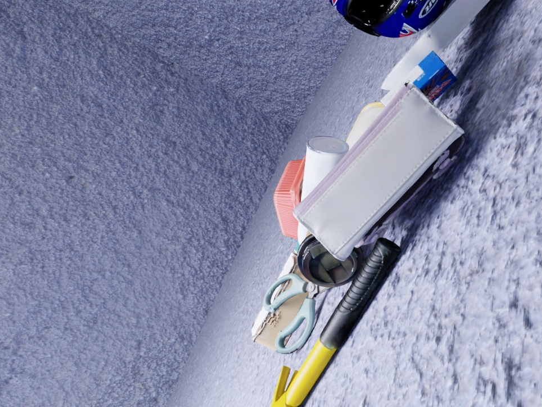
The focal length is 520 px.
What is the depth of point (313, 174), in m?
0.82
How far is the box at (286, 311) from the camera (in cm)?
94.2
